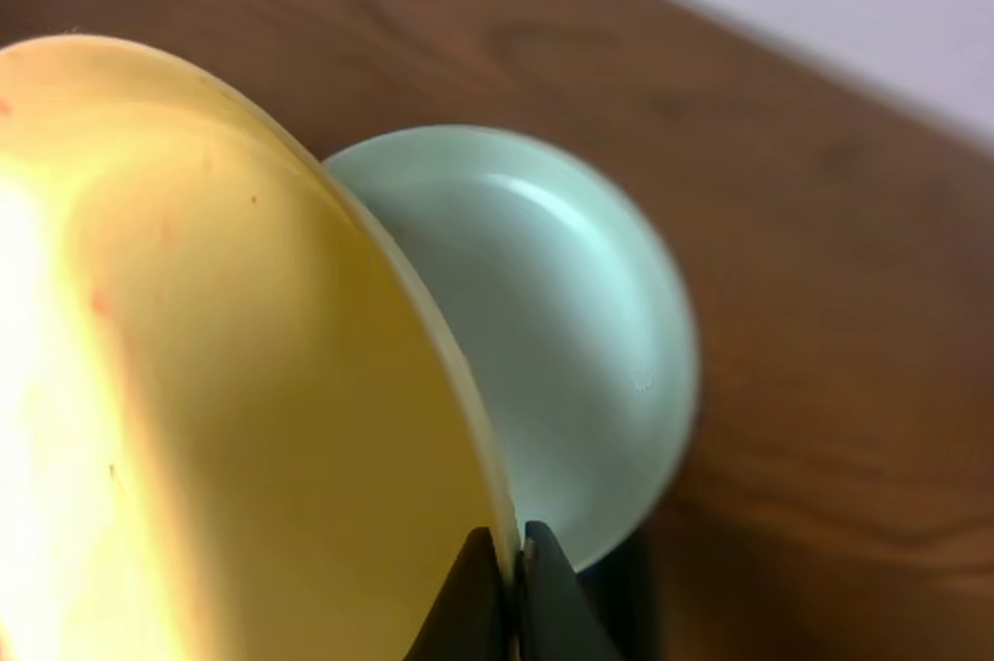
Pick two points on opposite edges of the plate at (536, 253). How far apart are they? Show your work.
Actual span ≈ 18.2 cm
Opposite edges: (451, 127), (656, 500)
Apparent span = sqrt((656 - 451)^2 + (500 - 127)^2) = 426 px
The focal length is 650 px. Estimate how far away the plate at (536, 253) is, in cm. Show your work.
Distance from the camera = focal length * actual span / apparent span = 650 * 18.2 / 426 = 27.8 cm
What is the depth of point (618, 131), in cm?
38.4
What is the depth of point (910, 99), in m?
0.474
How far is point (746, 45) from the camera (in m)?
0.456
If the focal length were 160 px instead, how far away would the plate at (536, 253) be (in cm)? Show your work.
Distance from the camera = focal length * actual span / apparent span = 160 * 18.2 / 426 = 6.8 cm
